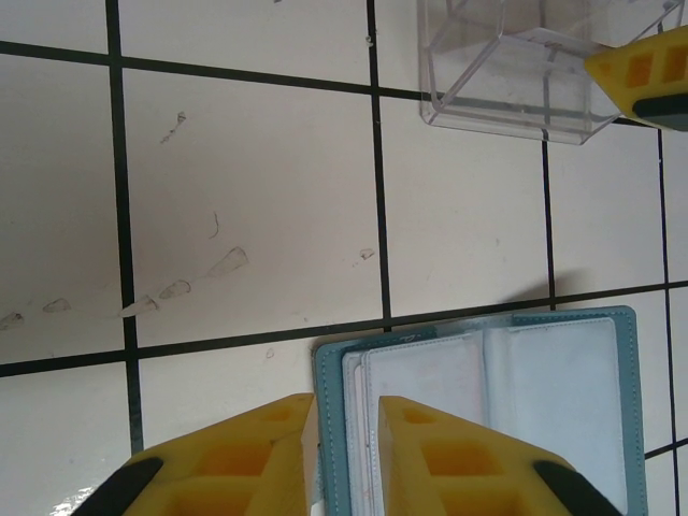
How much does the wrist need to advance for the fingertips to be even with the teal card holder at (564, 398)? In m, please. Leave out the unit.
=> 0.084
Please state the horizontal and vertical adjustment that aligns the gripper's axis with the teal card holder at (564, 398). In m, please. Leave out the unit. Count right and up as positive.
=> 0.105, -0.077
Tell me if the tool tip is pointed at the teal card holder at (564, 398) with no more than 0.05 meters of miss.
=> No
